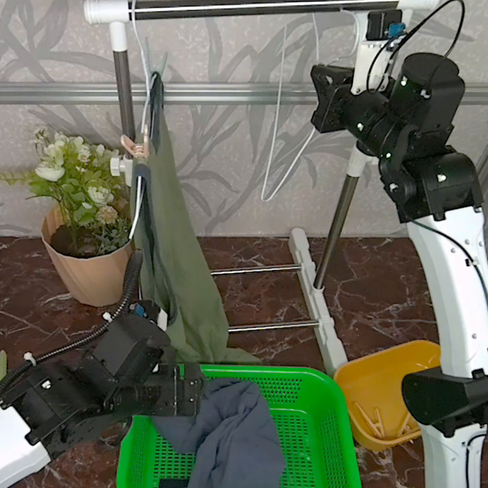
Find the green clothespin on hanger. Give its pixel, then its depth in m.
(163, 68), 0.841 m
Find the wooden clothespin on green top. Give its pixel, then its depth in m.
(135, 151), 0.626 m
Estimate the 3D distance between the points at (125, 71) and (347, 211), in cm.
46.1
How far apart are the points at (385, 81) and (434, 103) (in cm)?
11.0
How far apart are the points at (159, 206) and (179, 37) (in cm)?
35.3
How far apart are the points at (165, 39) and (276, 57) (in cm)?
20.9
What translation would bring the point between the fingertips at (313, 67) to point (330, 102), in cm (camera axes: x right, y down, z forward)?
0.1, 7.7, -7.9
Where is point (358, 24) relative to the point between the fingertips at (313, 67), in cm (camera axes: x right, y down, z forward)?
2.6, -0.4, -10.8
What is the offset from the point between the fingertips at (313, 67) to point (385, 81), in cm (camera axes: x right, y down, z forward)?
6.1, 5.9, -9.9
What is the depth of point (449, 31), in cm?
89.2
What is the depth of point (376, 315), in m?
1.086
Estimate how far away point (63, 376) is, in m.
0.506
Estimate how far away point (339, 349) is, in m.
0.983
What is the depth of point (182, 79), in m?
0.962
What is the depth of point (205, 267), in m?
1.050
